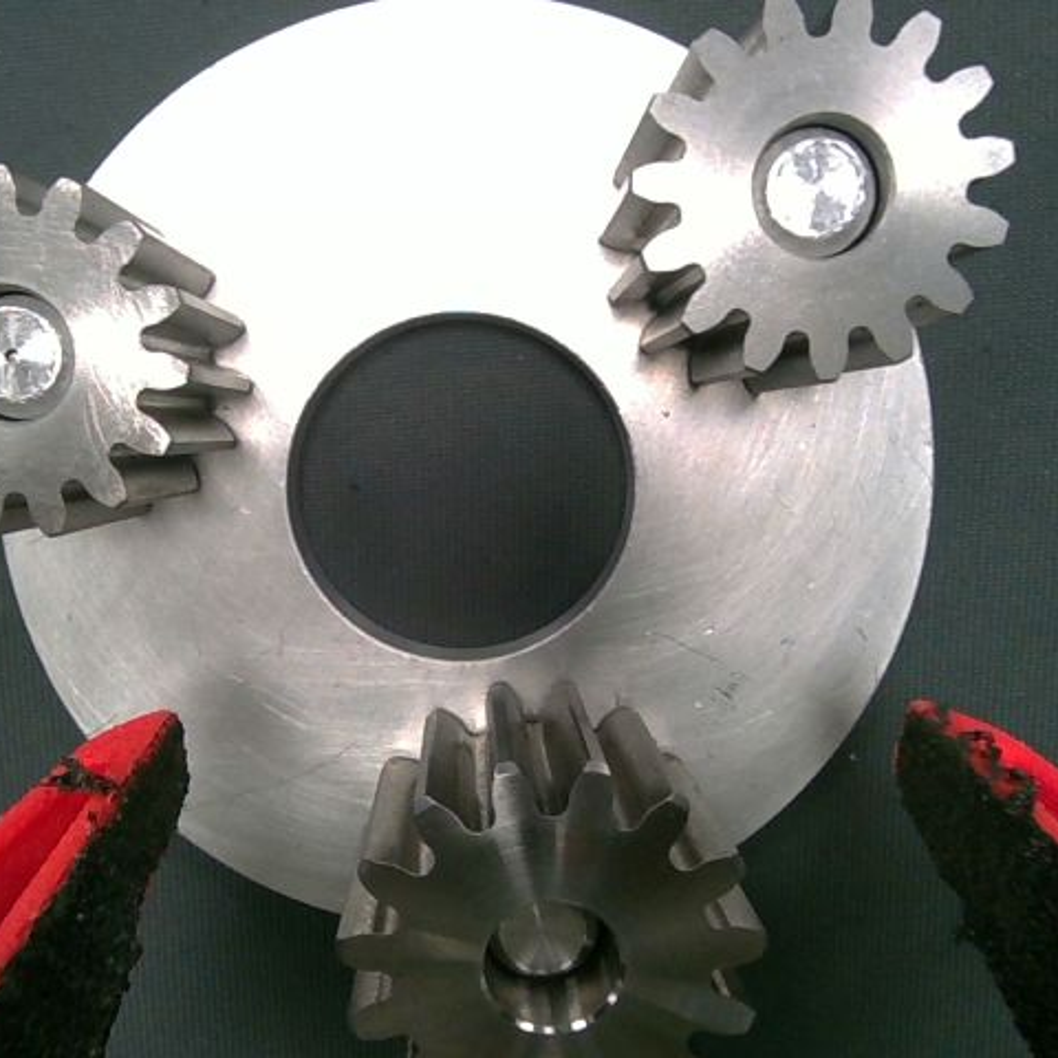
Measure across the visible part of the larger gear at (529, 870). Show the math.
Physical size ~ 4.5 cm
Edge pixels: (358, 870), (743, 870)
Size in pixels = 743 - 358 = 385 px
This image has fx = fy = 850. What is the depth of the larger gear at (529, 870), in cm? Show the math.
Distance = focal length * physical size / size in pixels = 850 * 4.5 / 385 = 9.9 cm
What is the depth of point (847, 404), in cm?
12.0
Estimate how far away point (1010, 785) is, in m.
0.08
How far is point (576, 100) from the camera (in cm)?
11.6
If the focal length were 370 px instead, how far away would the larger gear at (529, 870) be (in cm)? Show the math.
Distance = focal length * physical size / size in pixels = 370 * 4.5 / 385 = 4.3 cm
